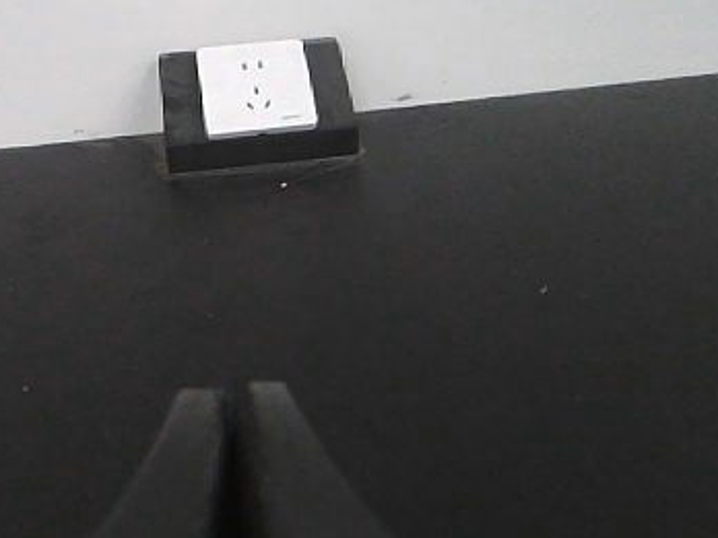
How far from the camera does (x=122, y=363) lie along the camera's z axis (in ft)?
1.78

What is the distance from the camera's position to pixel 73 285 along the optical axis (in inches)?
24.24

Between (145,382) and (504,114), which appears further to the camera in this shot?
(504,114)

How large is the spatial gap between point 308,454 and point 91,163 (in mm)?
712

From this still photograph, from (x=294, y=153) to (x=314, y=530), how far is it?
0.69 meters

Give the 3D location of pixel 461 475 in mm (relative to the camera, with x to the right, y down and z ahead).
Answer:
(44, 91, 470)

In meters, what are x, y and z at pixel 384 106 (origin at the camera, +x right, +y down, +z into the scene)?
(0.022, -0.138, 0.859)

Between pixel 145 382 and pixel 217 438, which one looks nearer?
pixel 217 438

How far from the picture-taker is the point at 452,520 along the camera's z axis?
446 mm

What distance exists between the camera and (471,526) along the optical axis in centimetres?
44.2

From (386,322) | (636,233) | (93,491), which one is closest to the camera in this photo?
(93,491)

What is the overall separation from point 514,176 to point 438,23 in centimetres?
17.1

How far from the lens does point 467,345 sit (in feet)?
1.82

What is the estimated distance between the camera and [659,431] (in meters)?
0.50

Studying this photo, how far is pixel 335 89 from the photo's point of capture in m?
0.78

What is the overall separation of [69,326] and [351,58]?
0.37 meters

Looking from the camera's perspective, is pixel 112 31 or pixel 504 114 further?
pixel 504 114

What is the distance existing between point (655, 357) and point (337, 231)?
0.21 meters

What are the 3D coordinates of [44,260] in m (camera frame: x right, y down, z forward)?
(-0.204, -0.005, 0.642)

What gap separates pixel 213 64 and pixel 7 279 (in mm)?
250

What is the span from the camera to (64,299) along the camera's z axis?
601mm

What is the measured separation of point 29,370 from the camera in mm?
540

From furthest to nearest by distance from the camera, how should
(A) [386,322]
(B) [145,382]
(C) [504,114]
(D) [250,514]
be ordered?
(C) [504,114]
(A) [386,322]
(B) [145,382]
(D) [250,514]
